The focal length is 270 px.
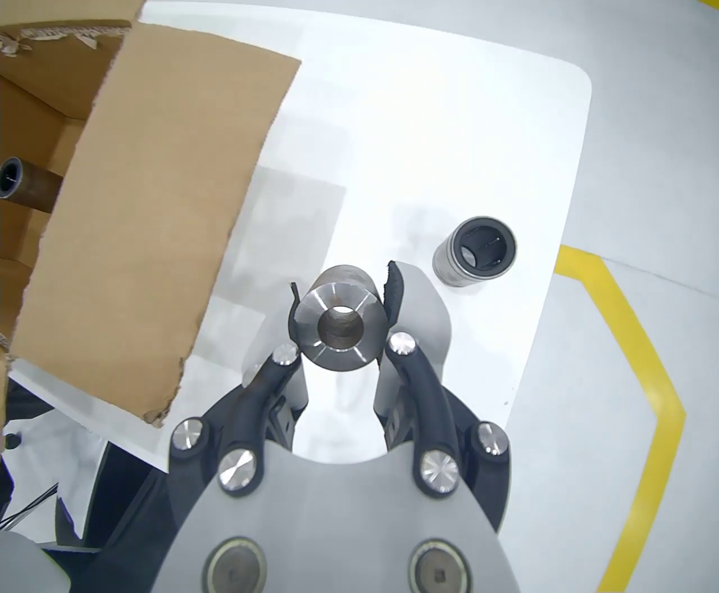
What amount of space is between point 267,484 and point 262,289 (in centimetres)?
26.1

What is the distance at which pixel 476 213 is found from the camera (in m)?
0.28

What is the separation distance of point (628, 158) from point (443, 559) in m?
1.38

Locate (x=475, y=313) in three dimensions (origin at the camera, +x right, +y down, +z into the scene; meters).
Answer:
(0.129, 0.029, 0.269)

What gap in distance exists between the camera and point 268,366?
84 mm

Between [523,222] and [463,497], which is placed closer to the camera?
[463,497]

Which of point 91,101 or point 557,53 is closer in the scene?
point 91,101

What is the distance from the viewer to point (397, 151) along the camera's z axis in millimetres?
293

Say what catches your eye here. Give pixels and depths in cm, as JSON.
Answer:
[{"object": "steel sleeve", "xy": [342, 327], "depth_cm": 10.2}]

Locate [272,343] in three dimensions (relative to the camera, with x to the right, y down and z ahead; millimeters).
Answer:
(-26, 20, 91)

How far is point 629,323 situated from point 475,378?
0.94m

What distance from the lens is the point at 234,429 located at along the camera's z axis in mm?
67

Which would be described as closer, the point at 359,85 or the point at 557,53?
the point at 359,85

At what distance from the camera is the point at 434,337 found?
87mm

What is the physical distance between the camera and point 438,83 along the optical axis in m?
0.29

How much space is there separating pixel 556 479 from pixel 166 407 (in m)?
1.12

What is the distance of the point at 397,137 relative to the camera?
0.964 feet

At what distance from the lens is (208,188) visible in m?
0.14
